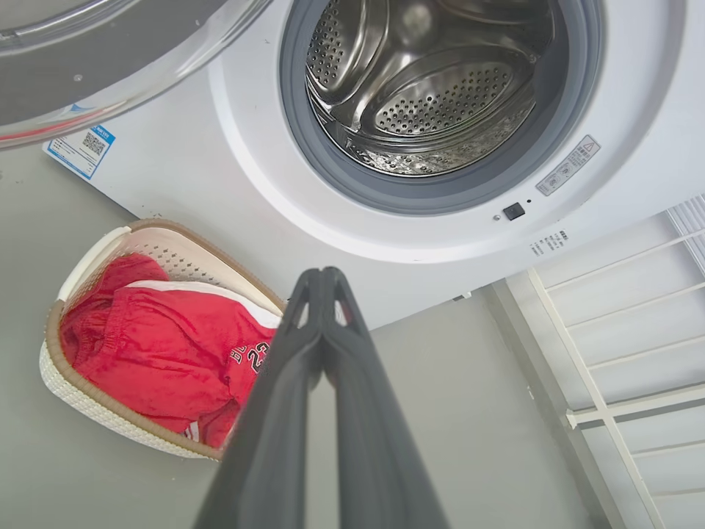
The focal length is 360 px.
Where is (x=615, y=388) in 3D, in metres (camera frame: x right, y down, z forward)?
(1.173, 0.555, 1.627)

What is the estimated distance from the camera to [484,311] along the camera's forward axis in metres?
1.674

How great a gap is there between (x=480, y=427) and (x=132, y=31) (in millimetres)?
1307

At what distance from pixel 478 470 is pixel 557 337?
103.4cm

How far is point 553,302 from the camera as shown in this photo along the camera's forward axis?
188.6 centimetres

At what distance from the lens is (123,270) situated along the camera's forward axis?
47.5 centimetres

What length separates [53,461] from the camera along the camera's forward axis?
0.392m

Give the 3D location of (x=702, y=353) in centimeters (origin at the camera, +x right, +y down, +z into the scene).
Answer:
(143.1, 36.6, 146.4)

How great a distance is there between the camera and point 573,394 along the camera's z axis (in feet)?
5.735

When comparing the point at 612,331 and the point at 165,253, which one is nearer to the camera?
the point at 165,253

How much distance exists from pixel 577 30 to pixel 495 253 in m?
0.285

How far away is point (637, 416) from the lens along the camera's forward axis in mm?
1561

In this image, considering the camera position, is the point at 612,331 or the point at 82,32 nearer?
the point at 82,32

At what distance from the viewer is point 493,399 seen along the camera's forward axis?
1.347 meters

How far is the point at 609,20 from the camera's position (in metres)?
0.330

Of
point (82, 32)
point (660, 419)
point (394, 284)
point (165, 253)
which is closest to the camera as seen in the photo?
point (82, 32)

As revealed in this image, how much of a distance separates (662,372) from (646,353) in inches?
4.16

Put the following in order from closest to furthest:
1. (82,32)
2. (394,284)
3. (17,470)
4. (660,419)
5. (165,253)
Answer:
(82,32), (17,470), (165,253), (394,284), (660,419)

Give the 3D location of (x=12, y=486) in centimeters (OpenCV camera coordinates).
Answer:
(-36.7, 24.1, 35.7)

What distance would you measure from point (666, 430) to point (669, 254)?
30.05 inches

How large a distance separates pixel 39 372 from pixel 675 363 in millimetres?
2069

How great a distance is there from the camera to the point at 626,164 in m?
0.413
